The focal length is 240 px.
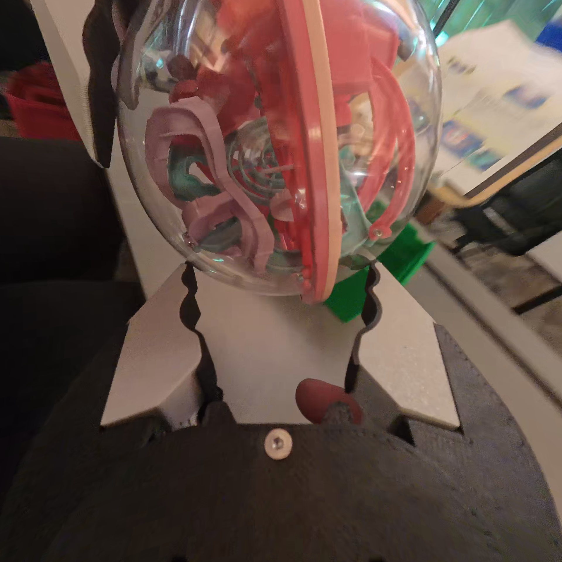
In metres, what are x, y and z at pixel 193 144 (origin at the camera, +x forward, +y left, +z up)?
(0.075, 0.028, 0.043)

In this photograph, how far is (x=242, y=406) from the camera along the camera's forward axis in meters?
0.235

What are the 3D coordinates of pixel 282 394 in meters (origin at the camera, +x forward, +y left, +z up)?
(0.257, -0.001, -0.123)

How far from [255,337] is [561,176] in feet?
8.167

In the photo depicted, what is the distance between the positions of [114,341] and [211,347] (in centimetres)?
19.1

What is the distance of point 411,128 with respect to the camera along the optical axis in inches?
3.05

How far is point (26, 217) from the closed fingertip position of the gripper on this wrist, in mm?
371

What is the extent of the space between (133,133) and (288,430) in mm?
103

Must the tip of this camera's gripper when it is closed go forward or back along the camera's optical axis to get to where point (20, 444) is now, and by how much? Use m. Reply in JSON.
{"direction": "forward", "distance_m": 0.056}

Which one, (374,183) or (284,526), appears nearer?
(284,526)

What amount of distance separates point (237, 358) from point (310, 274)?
0.203 m

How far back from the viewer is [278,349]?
0.945 ft

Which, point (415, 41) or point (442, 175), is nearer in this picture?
point (415, 41)

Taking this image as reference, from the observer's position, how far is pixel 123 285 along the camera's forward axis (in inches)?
12.51

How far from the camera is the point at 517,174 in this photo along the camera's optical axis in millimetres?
386

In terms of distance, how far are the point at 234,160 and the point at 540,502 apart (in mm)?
107

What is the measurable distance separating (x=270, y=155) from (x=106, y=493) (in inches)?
3.38

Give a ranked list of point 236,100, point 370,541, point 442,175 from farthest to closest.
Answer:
point 442,175 > point 236,100 > point 370,541

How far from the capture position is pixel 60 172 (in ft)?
1.174

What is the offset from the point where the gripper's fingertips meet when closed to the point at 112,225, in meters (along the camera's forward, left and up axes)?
(0.231, 0.275, 0.075)

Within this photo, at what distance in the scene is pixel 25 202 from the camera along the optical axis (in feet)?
1.022

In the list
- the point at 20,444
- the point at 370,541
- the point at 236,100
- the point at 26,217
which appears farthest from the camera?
the point at 26,217

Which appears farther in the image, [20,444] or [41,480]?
[20,444]

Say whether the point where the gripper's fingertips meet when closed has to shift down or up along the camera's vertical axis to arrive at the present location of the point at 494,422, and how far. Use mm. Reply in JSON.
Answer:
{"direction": "down", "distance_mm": 49}

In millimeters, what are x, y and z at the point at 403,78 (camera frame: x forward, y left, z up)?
(73, -38, 63)

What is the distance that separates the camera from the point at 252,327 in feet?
0.963

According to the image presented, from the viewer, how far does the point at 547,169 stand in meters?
1.663
